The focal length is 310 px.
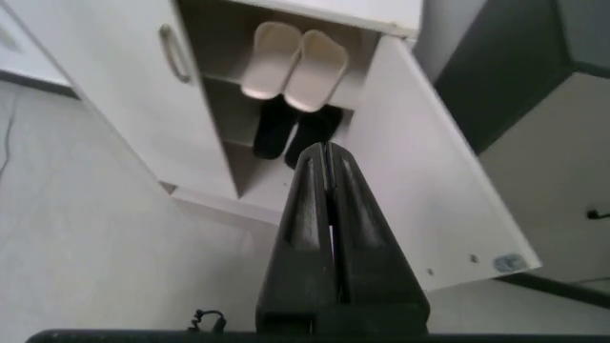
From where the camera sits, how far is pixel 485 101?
0.484 m

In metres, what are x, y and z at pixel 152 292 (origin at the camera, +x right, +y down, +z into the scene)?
(-0.503, 0.410, 1.037)

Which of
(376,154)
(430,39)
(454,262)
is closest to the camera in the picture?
(454,262)

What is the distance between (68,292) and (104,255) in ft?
0.494

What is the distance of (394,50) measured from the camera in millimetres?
353

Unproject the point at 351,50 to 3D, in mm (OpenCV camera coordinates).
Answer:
(98, -245, 646)

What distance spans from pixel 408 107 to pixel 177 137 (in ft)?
1.755

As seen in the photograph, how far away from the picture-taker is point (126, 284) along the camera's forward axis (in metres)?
1.042

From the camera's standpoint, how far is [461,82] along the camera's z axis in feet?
1.976

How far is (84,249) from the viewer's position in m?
1.075

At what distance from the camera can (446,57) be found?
2.377 ft

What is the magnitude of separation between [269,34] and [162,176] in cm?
59.3

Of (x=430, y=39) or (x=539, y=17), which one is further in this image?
(x=430, y=39)

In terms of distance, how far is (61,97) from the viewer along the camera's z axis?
1.286m

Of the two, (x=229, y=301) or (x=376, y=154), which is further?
(x=229, y=301)

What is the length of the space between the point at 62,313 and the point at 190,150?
772 mm

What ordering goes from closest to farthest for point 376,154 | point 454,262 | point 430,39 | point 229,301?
point 454,262 → point 376,154 → point 430,39 → point 229,301

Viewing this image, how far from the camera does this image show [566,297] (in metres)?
1.095

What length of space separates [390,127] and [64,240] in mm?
1205

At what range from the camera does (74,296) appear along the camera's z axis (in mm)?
1024

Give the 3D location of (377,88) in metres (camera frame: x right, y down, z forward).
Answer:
(0.097, -0.106, 0.409)

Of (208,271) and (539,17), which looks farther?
(208,271)

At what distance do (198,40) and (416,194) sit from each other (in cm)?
51.0
